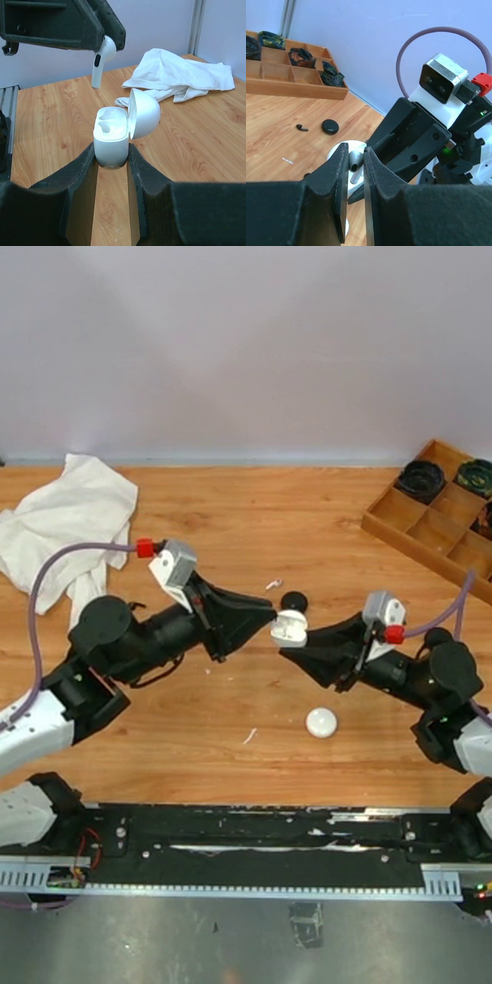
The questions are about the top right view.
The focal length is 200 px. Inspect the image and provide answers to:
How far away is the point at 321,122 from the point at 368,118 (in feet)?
0.59

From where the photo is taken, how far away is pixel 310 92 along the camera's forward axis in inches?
23.54

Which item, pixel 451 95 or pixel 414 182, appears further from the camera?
pixel 414 182

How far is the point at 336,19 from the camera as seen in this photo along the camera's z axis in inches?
28.56

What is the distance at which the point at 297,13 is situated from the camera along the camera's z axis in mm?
773

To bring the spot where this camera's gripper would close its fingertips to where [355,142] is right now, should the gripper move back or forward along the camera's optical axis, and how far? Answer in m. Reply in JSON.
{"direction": "forward", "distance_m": 0.040}

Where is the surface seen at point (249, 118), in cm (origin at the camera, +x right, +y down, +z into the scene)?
(-28.7, -1.2, 46.1)

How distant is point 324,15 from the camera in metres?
0.73

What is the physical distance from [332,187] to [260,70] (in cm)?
59.3

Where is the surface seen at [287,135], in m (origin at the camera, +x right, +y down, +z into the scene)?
(-0.201, 0.030, 0.480)

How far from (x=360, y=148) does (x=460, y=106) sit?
0.13m

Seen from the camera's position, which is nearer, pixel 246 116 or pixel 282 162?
pixel 282 162

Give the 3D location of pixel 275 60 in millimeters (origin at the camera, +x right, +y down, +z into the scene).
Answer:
(-309, -206, 637)

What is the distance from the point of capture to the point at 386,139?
0.23 metres

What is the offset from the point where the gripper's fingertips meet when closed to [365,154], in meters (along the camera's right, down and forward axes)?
(0.007, -0.001, -0.026)

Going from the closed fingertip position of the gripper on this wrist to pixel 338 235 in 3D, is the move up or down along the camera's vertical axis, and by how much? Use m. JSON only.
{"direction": "down", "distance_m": 0.026}

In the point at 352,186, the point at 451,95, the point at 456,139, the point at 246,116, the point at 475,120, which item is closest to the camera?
the point at 352,186

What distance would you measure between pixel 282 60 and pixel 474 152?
61.1cm

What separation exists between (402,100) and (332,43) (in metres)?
0.64

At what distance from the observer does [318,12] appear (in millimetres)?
738

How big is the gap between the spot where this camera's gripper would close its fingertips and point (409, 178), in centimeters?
10.3

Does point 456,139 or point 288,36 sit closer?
point 456,139

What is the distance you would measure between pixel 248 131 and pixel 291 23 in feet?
1.86

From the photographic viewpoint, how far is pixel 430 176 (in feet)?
1.95

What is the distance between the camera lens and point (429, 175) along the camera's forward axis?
597 mm

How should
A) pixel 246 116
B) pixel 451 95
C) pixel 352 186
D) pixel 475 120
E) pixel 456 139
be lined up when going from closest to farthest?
pixel 352 186 → pixel 451 95 → pixel 475 120 → pixel 456 139 → pixel 246 116

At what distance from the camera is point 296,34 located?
32.29 inches
